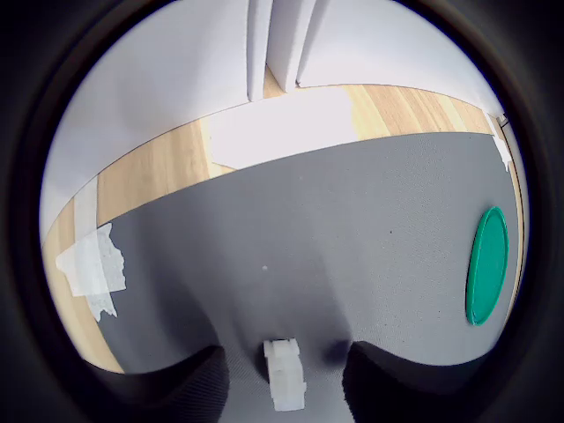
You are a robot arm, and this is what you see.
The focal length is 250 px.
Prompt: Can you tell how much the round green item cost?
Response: No, I can't tell its price from the photo.

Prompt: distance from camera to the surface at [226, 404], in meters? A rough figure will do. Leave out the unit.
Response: 0.07

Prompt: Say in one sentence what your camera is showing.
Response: A wide-angle view looks down on a grey surface with a small white object between two dark gripper fingers and a flat green disc off to the right.

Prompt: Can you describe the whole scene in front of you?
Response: My dark gripper fingers are at the bottom of a round, fisheye-like view, with a small white block-like object between them. Below me is a grey mat with light wood around its edge, white tape at the left and a green, rimmed disc on the right. White panels or surfaces fill the top of the view.

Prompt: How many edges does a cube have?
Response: Twelve edges.

